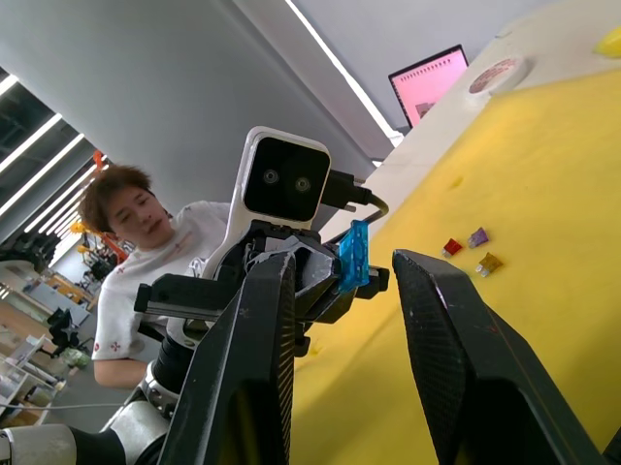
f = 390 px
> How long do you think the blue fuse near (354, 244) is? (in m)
0.02 meters
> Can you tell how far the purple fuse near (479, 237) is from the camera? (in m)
0.36 meters
